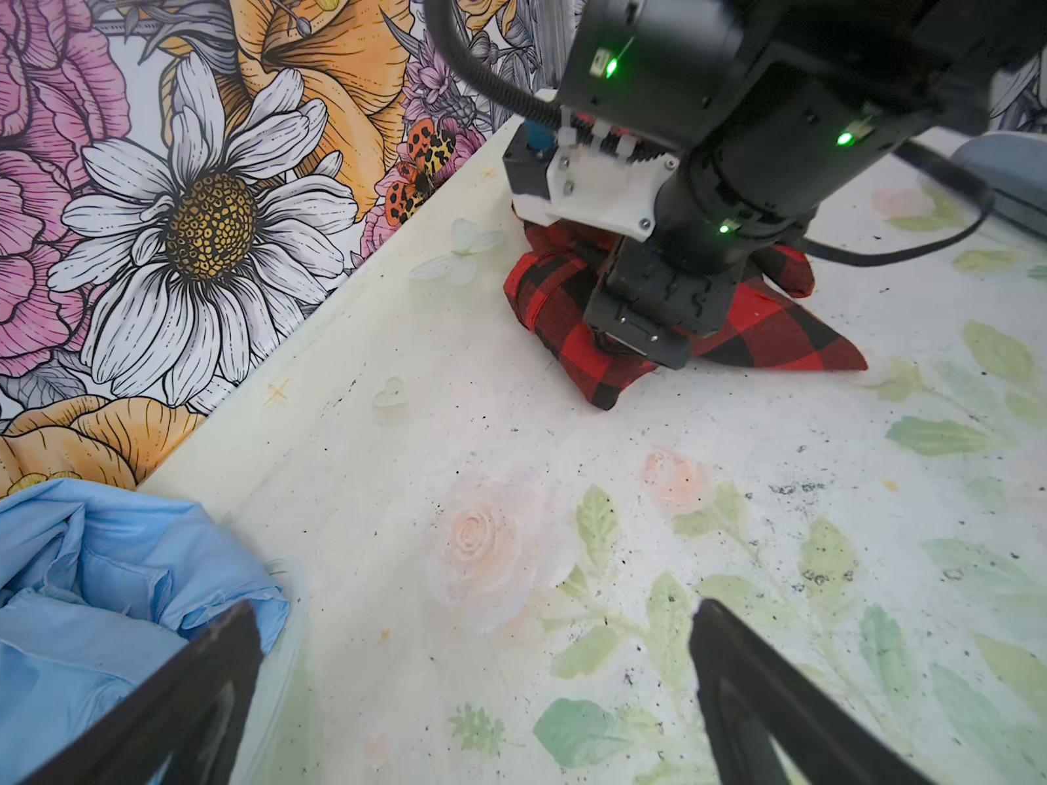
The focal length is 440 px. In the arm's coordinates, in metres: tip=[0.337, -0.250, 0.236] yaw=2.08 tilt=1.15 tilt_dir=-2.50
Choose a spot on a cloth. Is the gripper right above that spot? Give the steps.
Cloth: pixel (769, 333)
Spot straight below the gripper: (578, 706)
Error right in the picture ≈ 0.176 m
Error up in the picture ≈ 0.209 m
Picture right, in the arm's axes = (cos(yaw), sin(yaw)) = (cos(2.08), sin(2.08)) = (-0.487, 0.873)
Picture up, in the arm's axes = (-sin(yaw), cos(yaw)) = (-0.873, -0.487)
Move = error right · picture right + error up · picture up = 0.176 · (-0.487, 0.873) + 0.209 · (-0.873, -0.487) = (-0.268, 0.052) m
New position = tip + move = (0.337, -0.250) + (-0.268, 0.052) = (0.069, -0.198) m
Length of the move = √((-0.268)² + 0.052²) = 0.273 m
Lined up (within 0.02 m)? 0.273 ≥ 0.02, so no
